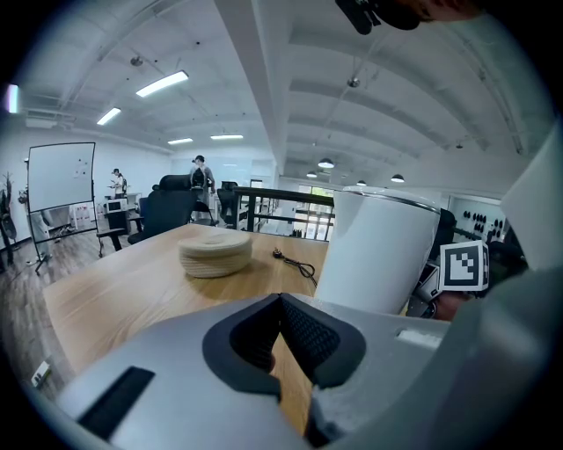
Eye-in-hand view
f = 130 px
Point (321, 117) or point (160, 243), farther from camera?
point (321, 117)
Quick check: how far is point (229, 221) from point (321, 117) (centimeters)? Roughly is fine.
415
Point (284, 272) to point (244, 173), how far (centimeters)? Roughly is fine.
576
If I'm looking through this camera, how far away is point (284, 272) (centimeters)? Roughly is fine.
42
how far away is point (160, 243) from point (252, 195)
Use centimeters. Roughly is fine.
81
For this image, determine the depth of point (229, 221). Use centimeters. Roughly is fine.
264
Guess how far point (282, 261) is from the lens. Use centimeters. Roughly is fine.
49
